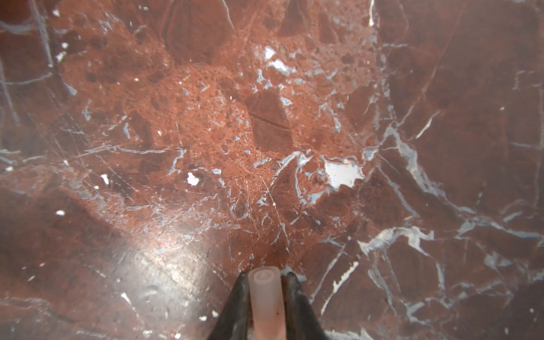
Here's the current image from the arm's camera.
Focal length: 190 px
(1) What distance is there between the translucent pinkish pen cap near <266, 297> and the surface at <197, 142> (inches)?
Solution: Around 3.0 inches.
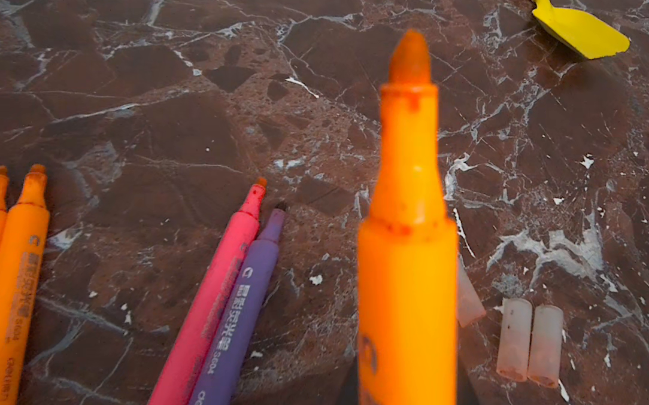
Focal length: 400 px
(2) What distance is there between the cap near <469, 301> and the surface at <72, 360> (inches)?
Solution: Around 7.2 inches.
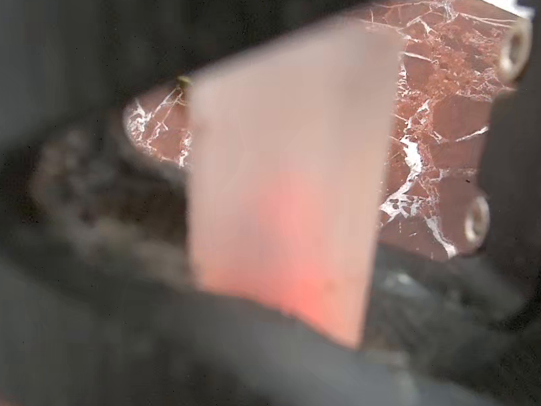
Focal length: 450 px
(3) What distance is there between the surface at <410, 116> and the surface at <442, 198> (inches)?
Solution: Around 3.5 inches.
